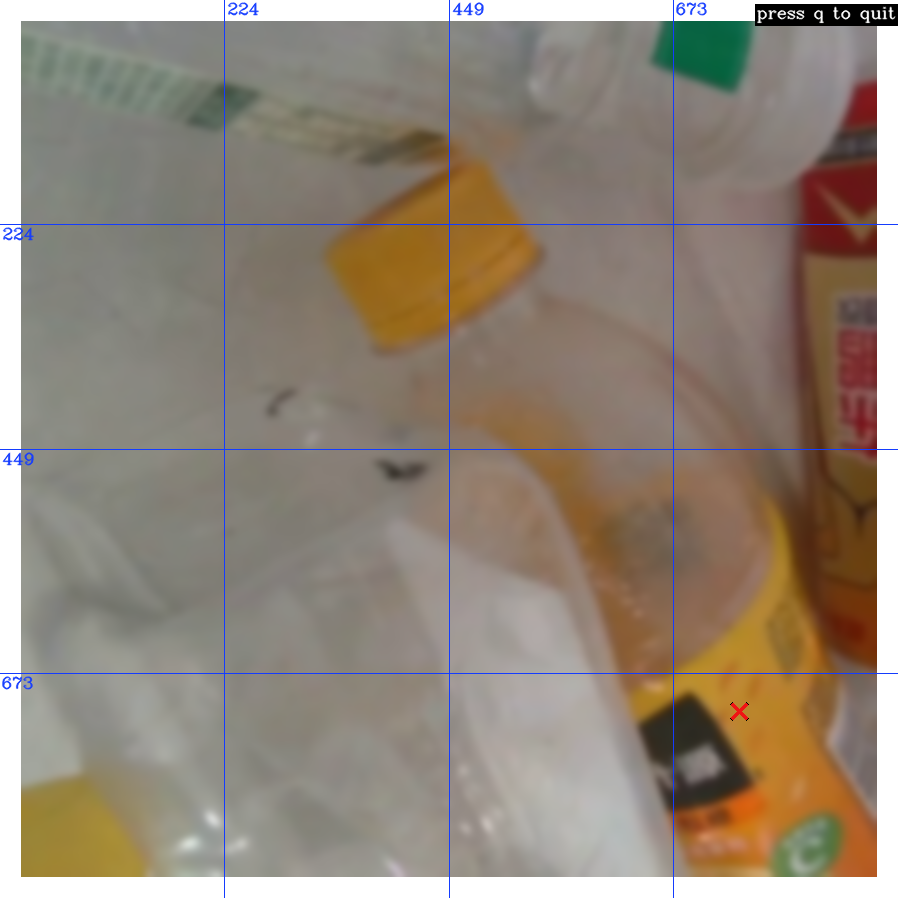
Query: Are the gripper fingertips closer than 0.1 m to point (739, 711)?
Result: yes
